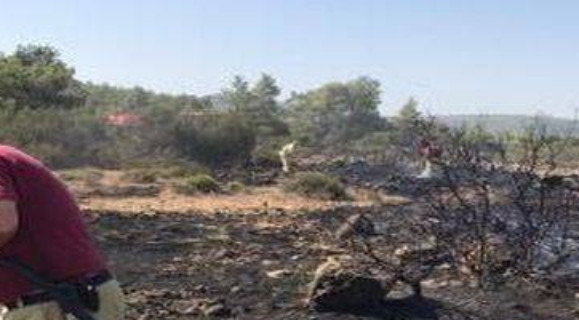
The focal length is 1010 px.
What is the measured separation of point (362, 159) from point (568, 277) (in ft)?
102

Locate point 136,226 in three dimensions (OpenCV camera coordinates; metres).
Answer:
(-2.53, 1.10, 16.67)

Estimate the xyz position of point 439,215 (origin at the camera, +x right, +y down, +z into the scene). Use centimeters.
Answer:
(201, 74, 1346)

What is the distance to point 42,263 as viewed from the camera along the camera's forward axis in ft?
14.4

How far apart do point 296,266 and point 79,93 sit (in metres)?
44.2

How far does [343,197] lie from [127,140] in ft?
43.9

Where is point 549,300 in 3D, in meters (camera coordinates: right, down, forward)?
(2.77, 1.49, 10.66)

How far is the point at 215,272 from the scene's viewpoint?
12.3 m

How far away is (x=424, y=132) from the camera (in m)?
18.6

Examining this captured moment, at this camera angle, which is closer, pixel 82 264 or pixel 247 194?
pixel 82 264

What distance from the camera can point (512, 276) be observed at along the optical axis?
38.8 ft

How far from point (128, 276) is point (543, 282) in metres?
4.86

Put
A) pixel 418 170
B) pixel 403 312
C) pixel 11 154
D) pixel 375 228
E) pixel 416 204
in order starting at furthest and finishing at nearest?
pixel 418 170 → pixel 416 204 → pixel 375 228 → pixel 403 312 → pixel 11 154

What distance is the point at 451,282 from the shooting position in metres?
11.6

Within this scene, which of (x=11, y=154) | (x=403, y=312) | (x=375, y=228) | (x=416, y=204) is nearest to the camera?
(x=11, y=154)

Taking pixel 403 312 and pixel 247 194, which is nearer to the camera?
pixel 403 312

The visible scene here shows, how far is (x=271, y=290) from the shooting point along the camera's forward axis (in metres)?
11.0

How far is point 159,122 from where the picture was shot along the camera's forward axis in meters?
35.1

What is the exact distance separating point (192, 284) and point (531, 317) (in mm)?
3883

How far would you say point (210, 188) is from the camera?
24192 millimetres

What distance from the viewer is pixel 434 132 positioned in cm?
2092

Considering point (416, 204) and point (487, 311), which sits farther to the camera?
point (416, 204)

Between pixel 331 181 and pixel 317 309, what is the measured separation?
14.3 meters
